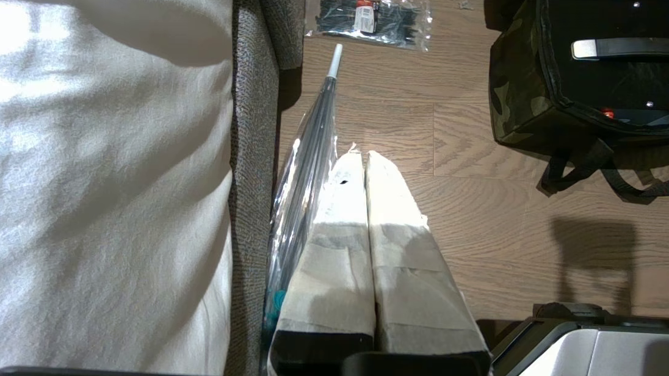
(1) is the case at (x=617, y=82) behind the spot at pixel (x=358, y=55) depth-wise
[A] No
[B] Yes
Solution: A
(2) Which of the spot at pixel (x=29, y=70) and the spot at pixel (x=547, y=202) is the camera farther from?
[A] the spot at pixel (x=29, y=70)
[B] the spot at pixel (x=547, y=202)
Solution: B
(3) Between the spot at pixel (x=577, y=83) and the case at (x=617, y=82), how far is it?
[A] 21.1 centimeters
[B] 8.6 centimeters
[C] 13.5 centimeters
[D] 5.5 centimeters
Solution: D
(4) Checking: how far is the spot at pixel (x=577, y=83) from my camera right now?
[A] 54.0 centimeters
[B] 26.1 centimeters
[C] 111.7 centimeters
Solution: A
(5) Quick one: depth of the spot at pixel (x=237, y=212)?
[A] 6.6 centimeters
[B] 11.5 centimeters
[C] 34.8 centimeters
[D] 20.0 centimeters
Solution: C
